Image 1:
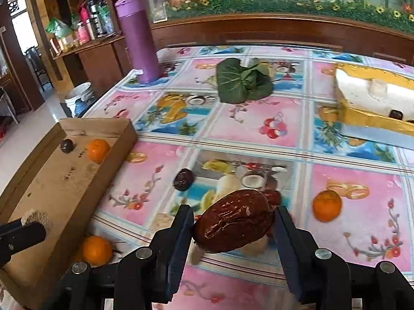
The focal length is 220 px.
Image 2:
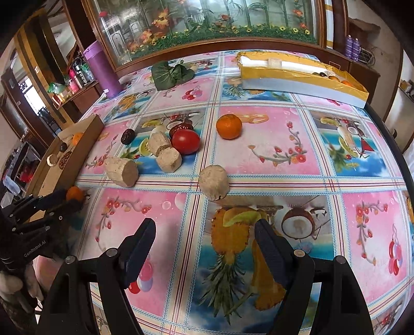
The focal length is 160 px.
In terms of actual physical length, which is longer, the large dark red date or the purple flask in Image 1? the purple flask
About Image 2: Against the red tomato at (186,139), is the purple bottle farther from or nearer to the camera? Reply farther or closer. farther
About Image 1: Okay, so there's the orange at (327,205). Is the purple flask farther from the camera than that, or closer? farther
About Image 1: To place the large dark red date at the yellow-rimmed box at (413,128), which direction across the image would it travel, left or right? right
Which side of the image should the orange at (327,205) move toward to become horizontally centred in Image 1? left
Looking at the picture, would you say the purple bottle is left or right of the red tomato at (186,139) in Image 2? left
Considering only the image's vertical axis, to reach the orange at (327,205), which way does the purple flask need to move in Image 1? down
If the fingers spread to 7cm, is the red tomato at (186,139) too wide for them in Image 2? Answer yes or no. no
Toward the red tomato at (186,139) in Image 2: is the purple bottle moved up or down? down
